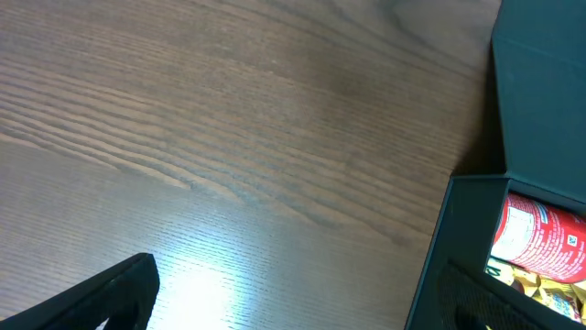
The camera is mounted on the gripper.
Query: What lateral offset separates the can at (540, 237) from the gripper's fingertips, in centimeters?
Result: right by 21.3
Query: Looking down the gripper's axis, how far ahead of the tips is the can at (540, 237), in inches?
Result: 5.1
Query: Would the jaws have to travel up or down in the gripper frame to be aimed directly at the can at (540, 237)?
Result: down
